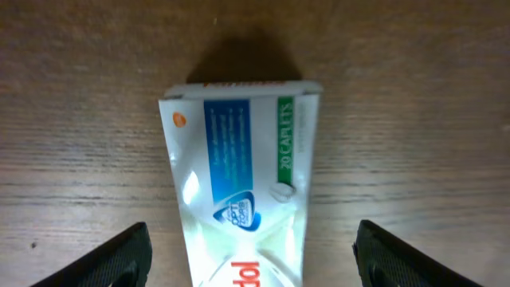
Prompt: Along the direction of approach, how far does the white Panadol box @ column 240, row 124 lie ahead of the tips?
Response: ~0.6 cm

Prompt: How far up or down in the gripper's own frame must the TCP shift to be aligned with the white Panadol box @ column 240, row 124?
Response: Up: 4.1 cm

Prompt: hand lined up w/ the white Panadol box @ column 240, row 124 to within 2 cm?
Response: Nope

